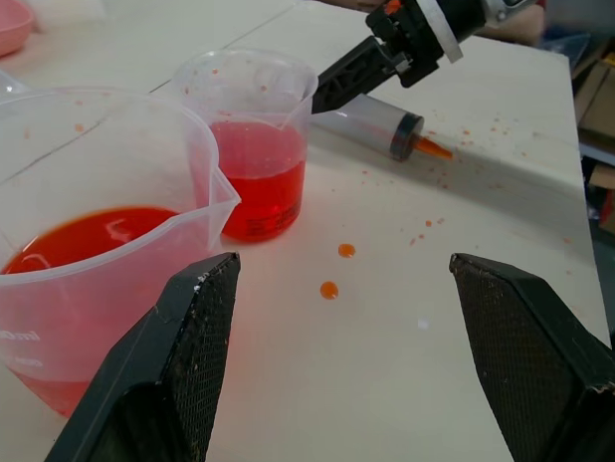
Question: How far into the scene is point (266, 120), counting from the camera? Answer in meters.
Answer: Somewhere near 0.194m.

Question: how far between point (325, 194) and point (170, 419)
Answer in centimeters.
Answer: Just about 22.7cm.

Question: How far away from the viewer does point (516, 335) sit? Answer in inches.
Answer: Maybe 2.8in.

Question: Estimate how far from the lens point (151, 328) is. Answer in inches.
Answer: It's roughly 2.6in from the lens.

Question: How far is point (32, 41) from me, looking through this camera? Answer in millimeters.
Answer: 421mm.

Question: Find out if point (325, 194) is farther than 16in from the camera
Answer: no

